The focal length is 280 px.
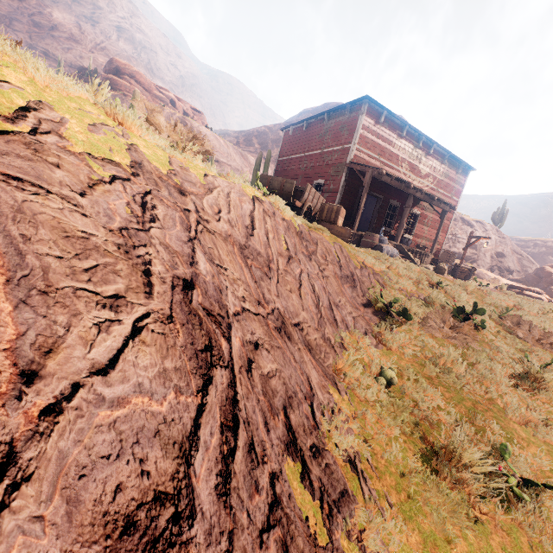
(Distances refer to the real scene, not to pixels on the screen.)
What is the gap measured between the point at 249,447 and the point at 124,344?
102 cm

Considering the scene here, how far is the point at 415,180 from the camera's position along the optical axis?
1612 cm

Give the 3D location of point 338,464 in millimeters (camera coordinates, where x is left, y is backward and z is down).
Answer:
(-534, -2391, 1625)

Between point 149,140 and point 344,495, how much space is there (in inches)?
181

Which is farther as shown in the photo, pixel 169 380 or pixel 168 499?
pixel 169 380

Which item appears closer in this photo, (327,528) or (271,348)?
(327,528)

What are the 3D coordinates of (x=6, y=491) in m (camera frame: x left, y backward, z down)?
(0.77, -0.79, 0.61)

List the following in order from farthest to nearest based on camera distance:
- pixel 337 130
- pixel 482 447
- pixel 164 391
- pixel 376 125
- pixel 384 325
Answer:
pixel 337 130 > pixel 376 125 > pixel 384 325 > pixel 482 447 > pixel 164 391

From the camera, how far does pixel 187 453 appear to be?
1.30 m

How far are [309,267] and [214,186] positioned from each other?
7.54ft

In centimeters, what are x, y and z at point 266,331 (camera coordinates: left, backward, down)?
(11, -308, 61)

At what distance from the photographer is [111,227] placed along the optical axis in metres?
1.74

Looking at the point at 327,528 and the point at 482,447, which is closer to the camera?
the point at 327,528

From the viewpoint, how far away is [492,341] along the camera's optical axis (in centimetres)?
638

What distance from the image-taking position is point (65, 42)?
57.3 m

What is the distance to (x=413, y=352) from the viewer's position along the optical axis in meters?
5.04

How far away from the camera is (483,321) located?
6703 millimetres

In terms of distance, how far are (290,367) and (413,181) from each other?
16598mm

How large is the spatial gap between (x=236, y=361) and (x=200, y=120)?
60567 millimetres

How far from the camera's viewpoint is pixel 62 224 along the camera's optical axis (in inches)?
56.9

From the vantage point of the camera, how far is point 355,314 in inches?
214

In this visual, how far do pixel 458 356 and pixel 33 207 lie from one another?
21.2 feet

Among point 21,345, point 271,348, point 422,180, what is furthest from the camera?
point 422,180
